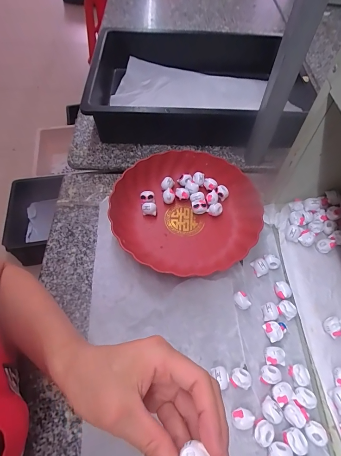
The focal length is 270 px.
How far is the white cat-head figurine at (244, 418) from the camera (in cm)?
32.8
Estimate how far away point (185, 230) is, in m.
0.446
